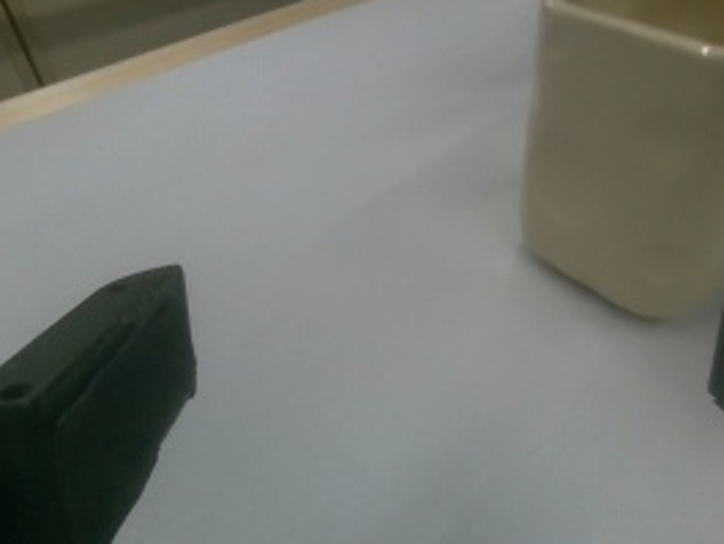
- Tell me the distance from the viewpoint to the surface at 561,45. Measure in inches. No need to be exact. Answer in JSON.
- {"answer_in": 7}
- Is the surface at 640,239 nearer the camera than the cup at 687,132 is? Answer in JSON.
- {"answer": false}
- Range to the surface at 427,266 in inches? No need to be exact. Answer in JSON.
- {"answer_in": 10}
